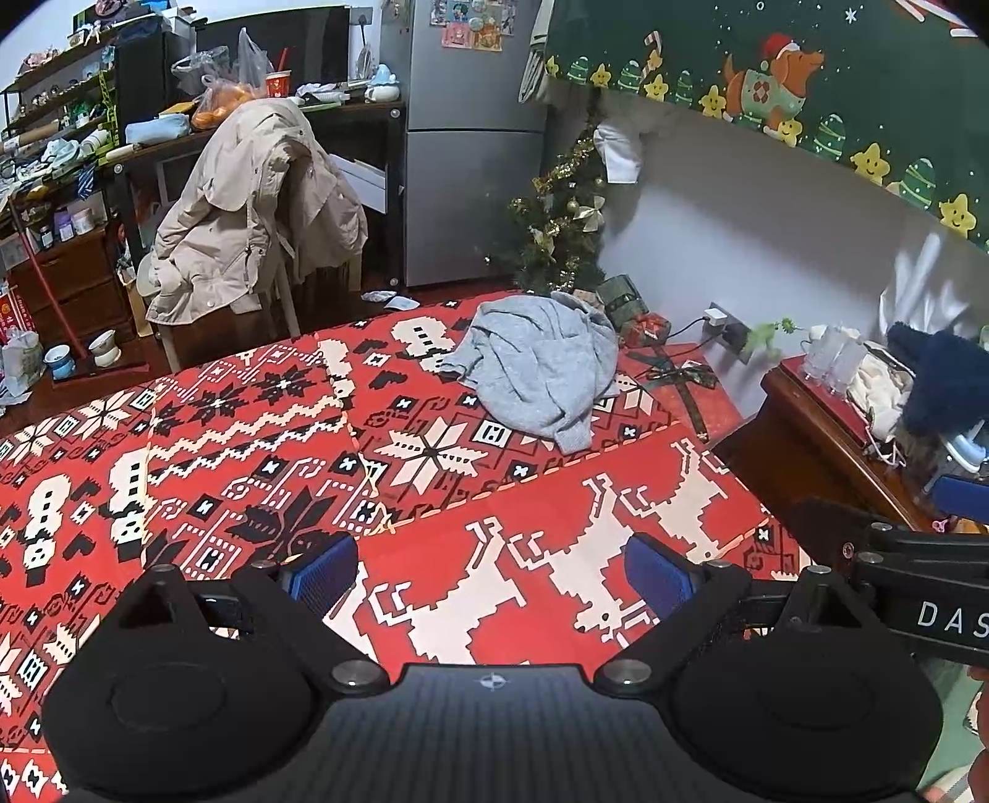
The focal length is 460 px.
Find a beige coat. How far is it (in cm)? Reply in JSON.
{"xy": [266, 199], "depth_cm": 76.8}
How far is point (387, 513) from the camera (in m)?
0.371
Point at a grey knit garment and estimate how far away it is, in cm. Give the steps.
Position in the image: (537, 361)
Opposite edges: (471, 325), (606, 397)
Apparent span = sqrt((606 - 471)^2 + (397 - 325)^2) = 153 px
Actual span: about 17.7 cm
Distance = focal length * actual span / apparent span = 460 * 17.7 / 153 = 53.2 cm
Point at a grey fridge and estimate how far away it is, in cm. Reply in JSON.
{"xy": [475, 143], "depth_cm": 134.8}
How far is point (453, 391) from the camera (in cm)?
49.1
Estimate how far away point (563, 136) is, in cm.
133.8
